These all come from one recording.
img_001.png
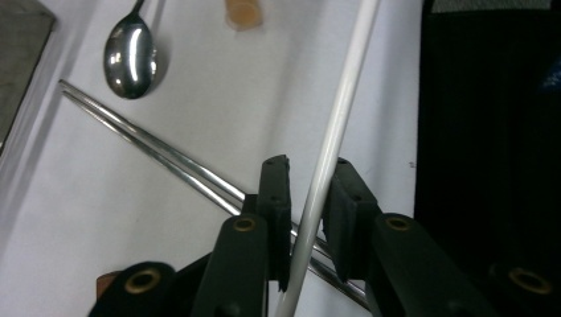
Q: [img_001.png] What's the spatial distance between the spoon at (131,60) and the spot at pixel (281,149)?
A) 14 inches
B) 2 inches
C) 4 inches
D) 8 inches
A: C) 4 inches
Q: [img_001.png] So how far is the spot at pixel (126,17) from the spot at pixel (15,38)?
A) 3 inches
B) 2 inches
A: A) 3 inches
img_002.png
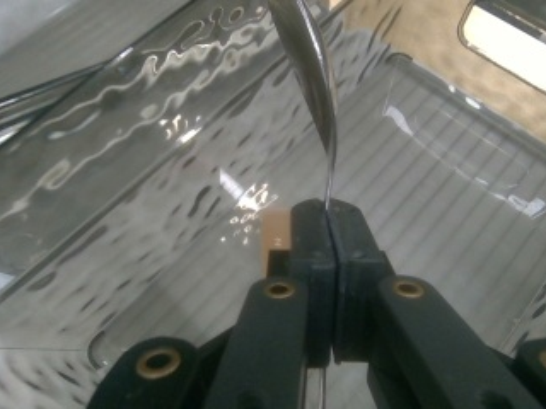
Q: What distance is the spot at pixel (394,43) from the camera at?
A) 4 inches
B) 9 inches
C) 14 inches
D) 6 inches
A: B) 9 inches
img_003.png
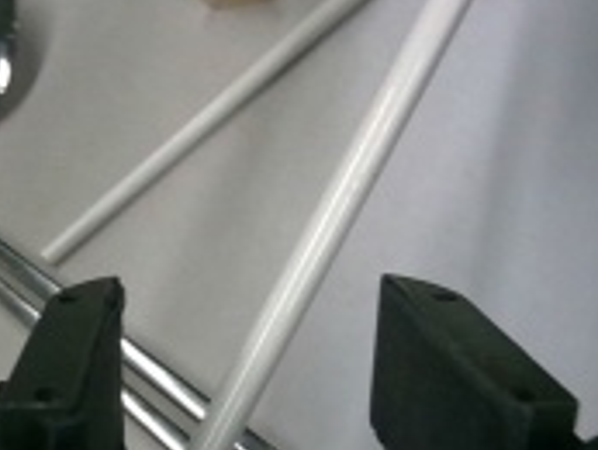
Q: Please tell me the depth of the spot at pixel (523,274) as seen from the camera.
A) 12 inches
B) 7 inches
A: B) 7 inches
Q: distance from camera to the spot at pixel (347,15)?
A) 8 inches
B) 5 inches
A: A) 8 inches
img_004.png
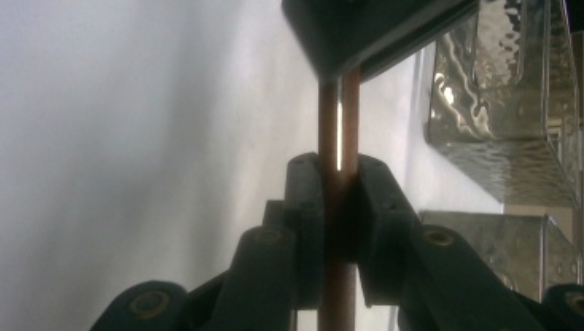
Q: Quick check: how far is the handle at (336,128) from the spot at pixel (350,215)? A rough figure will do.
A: 1 inch.
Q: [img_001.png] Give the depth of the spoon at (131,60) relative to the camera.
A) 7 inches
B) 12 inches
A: A) 7 inches
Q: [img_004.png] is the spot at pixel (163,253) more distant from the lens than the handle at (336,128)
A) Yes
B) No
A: A) Yes
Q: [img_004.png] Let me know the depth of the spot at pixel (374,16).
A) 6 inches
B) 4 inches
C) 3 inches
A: C) 3 inches
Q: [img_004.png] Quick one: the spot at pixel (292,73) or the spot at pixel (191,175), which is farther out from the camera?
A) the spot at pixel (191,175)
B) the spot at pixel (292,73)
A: B) the spot at pixel (292,73)
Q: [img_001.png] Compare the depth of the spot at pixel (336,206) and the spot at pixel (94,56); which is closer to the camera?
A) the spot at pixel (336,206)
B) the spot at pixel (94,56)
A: A) the spot at pixel (336,206)
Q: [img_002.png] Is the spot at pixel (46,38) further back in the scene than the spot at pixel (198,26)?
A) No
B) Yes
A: B) Yes
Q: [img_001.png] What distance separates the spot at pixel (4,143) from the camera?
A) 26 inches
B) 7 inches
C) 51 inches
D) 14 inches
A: B) 7 inches
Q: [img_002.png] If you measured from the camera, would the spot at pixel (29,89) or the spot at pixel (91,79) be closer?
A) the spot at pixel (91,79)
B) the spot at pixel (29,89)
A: A) the spot at pixel (91,79)
